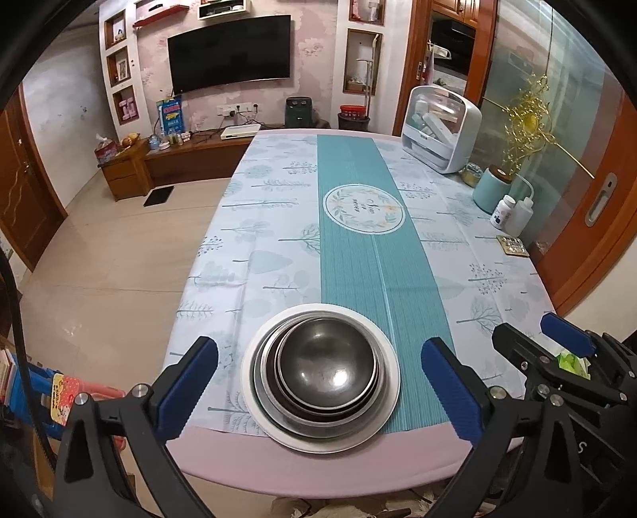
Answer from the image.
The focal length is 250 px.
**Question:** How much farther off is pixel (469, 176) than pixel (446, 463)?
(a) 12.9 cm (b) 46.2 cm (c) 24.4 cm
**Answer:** b

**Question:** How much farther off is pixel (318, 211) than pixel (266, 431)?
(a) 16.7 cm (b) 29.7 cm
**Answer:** b

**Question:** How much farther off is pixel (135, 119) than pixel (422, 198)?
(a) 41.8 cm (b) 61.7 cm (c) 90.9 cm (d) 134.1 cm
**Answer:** c

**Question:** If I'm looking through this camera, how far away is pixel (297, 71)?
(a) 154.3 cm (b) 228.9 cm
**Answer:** a

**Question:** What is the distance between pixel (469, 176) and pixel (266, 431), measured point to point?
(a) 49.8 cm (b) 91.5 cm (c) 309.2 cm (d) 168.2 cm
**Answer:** b

